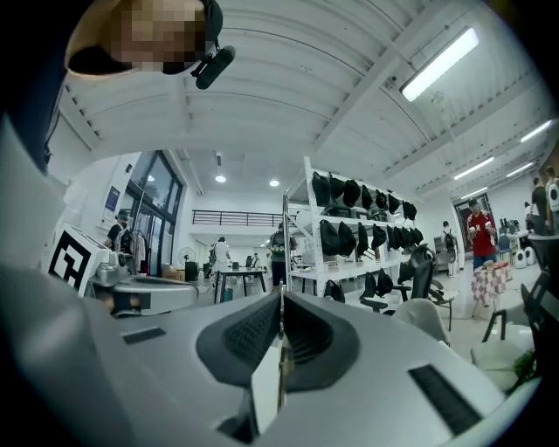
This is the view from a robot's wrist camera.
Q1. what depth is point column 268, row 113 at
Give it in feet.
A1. 4.6ft

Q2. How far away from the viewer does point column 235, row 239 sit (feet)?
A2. 20.4ft

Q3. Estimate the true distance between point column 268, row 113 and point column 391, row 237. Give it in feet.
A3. 6.8ft

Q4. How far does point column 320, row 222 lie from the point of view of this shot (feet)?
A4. 3.0ft

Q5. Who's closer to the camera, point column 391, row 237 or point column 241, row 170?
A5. point column 391, row 237

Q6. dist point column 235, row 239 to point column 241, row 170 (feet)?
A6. 10.6ft

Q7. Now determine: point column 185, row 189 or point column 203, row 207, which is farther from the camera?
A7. point column 203, row 207

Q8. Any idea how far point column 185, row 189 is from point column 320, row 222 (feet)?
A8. 21.4ft

